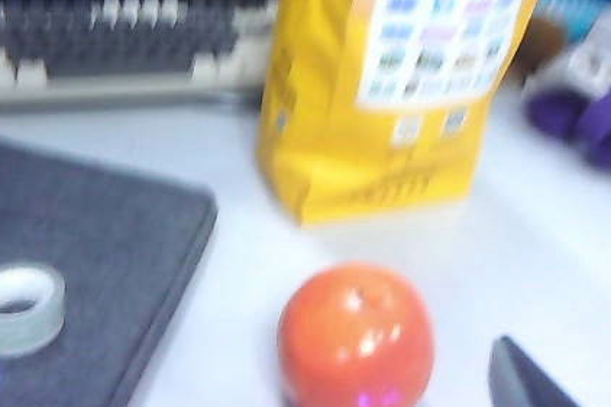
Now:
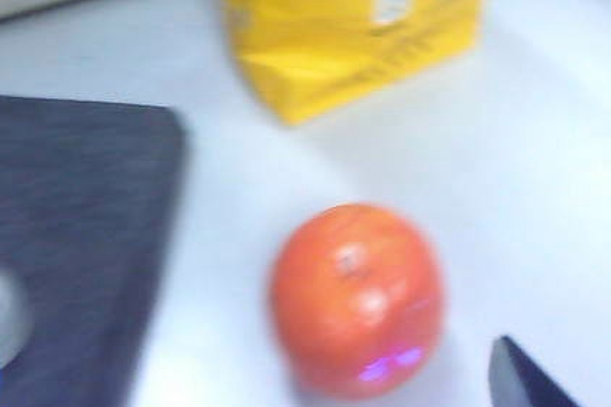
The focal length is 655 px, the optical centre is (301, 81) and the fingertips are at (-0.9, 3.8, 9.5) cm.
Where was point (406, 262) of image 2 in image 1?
[403, 310]
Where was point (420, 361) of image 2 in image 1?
out of view
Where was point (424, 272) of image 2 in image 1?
[417, 322]
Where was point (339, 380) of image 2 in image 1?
[333, 405]
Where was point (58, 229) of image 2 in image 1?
[101, 254]
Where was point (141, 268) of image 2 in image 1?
[166, 297]
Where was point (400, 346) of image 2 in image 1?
[389, 385]
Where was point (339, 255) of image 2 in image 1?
[349, 293]
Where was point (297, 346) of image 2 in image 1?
[300, 370]
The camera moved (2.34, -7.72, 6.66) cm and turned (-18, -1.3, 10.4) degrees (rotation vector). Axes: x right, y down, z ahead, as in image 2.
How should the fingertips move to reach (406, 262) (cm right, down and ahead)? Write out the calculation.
Match in image 1: (403, 310)
Lens distortion: small
With the camera's turn undone = (403, 310) rotated by (18, 1.3, -10.4) degrees = (432, 75)
Disparity in y = 75 - 262 = -187 px
Pixels from centre = 75 - 81 = -6 px
Depth = (focal length * move down - pixels from centre * move ahead) / disparity = (655 * (-7.72) - (-6) * 6.66) / (-187) = (-5056.6 - (-39.96)) / (-187) = -5016.64 / (-187) = 26.8 cm
Right of the camera = (x - centre x) * depth / focal length = (406 - 301) * 26.8 / 655 = 4.3 cm
Down from the camera = (y - centre y) * depth / focal length = (262 - 81) * 26.8 / 655 = 7.4 cm
From the fingertips = (right, down, depth) - fingertips = (4.3, 7.4, 26.8) - (-0.9, 3.8, 9.5) = (5.2, 3.6, 17.3) cm
If I closed now, would that point be between the fingertips? no
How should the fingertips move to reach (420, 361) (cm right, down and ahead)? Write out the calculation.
Match in image 1: out of view, so can't triangulate
Estimated depth: about 27.1 cm
Right of the camera = (x - centre x) * depth / focal length = (420 - 301) * 27.1 / 655 = 4.9 cm
Down from the camera = (y - centre y) * depth / focal length = (361 - 81) * 27.1 / 655 = 11.6 cm
From the fingertips = (right, down, depth) - fingertips = (4.9, 11.6, 27.1) - (-0.9, 3.8, 9.5) = (5.8, 7.8, 17.6) cm
If I closed now, would that point be between the fingertips? no
